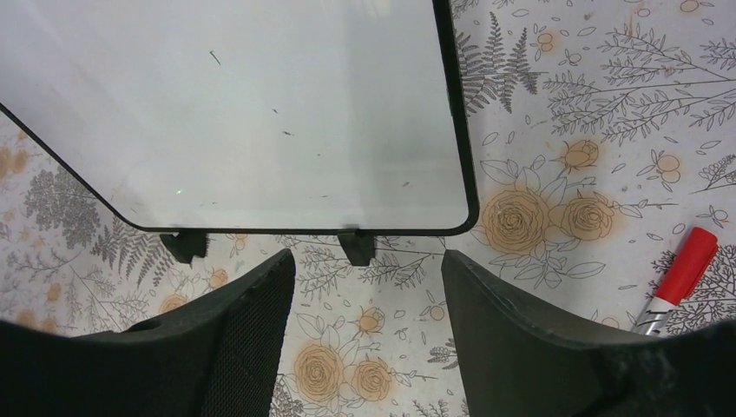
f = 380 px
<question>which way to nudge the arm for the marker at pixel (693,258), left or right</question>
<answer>Looks like right.</answer>
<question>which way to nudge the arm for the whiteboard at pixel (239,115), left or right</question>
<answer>Looks like left.</answer>
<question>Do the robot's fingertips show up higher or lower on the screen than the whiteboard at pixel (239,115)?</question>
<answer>In the photo, the robot's fingertips appear lower than the whiteboard at pixel (239,115).</answer>
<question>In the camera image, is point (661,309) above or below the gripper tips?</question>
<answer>Point (661,309) appears below the gripper tips in the camera image.</answer>
